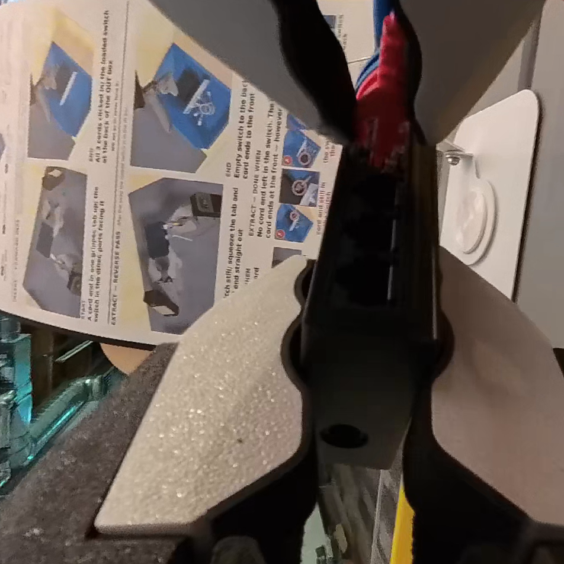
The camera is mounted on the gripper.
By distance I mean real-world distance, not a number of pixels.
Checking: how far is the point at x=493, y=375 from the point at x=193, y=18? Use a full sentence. The distance of the point at x=493, y=375 from the point at x=193, y=18 is about 7.9 cm.
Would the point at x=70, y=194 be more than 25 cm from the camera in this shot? yes
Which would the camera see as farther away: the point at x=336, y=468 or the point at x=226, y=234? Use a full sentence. Of the point at x=336, y=468 and the point at x=226, y=234, the one farther from the camera is the point at x=336, y=468.
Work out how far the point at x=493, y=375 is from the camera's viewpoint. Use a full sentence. The depth of the point at x=493, y=375 is 8.1 cm.
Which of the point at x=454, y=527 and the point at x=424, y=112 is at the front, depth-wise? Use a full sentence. In the depth comparison of the point at x=454, y=527 and the point at x=424, y=112, the closer one is the point at x=454, y=527.
